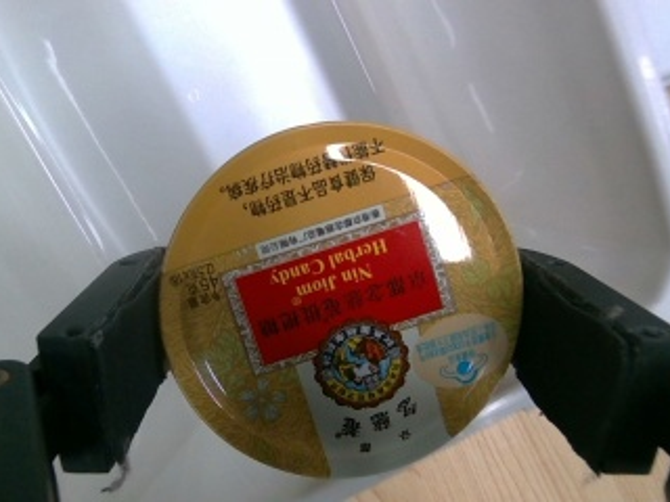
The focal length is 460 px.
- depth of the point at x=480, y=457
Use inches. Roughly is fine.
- 10 in from the camera.
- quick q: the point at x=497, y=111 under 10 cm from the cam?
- No
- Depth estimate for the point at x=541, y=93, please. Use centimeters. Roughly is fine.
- About 22 cm from the camera.
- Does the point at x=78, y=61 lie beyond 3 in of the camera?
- Yes
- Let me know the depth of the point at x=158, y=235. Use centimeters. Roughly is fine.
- Looks like 20 cm.
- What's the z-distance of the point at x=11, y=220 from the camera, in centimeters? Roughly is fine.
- Maybe 19 cm.
